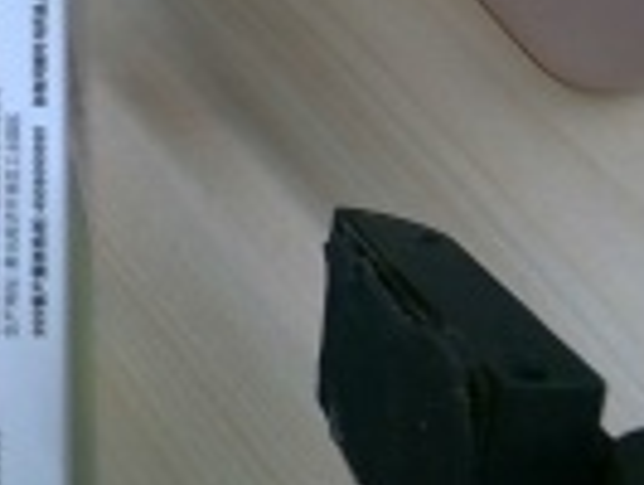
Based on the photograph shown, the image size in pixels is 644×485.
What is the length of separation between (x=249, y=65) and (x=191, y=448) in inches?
3.60

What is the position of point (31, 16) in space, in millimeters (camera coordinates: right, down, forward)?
(-43, -34, 151)

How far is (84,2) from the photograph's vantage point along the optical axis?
0.254 meters

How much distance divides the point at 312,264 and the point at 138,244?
0.039 meters

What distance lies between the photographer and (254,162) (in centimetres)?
24.8

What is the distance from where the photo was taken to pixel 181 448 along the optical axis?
228 millimetres

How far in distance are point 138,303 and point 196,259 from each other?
17 millimetres

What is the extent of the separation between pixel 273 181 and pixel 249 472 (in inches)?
2.60

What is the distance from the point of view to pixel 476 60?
264mm

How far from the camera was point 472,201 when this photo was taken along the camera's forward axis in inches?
10.00

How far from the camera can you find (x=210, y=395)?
23.2 centimetres

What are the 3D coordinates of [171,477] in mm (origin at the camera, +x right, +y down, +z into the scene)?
(-32, 50, 226)

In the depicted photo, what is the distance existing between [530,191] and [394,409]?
179 mm

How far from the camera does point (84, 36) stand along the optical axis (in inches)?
9.89

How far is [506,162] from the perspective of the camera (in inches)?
10.15

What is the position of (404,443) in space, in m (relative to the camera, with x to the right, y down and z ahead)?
(0.006, 0.015, 0.082)

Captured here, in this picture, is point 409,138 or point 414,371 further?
point 409,138

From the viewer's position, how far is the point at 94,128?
245 millimetres

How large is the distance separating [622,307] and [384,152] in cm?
6.1

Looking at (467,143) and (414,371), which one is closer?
(414,371)
